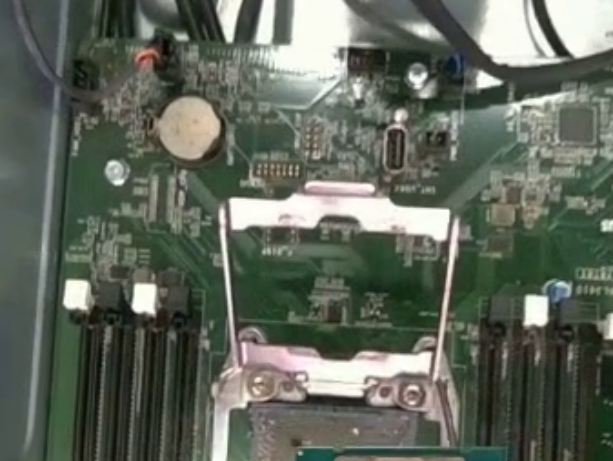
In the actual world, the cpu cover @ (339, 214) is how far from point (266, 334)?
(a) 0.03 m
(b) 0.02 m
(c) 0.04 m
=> c
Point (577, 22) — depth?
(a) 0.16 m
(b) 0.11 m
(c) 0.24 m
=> c
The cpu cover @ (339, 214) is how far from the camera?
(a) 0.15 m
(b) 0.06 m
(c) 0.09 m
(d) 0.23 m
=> d
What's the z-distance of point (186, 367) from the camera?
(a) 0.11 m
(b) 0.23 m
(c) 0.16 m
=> b
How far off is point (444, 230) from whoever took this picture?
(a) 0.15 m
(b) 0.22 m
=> b
